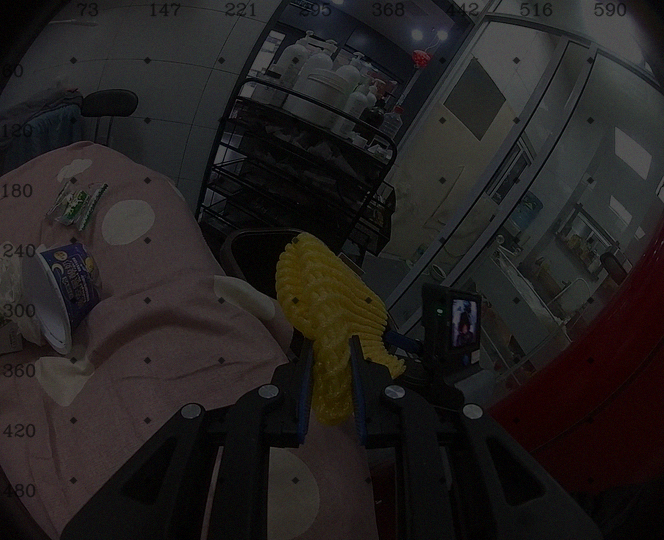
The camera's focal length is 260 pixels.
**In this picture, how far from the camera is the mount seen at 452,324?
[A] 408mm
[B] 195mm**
[B] 195mm

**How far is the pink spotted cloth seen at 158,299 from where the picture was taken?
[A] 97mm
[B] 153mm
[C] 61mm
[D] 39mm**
[B] 153mm

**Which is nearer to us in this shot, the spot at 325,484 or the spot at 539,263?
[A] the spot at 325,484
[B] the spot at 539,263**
[A] the spot at 325,484

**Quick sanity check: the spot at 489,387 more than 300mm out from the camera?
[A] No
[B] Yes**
[A] No

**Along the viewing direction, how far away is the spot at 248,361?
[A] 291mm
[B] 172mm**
[B] 172mm

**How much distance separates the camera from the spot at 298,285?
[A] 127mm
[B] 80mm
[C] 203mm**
[A] 127mm

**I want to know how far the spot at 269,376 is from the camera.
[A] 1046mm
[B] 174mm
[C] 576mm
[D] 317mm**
[B] 174mm

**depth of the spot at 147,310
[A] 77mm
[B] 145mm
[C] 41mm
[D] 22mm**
[B] 145mm

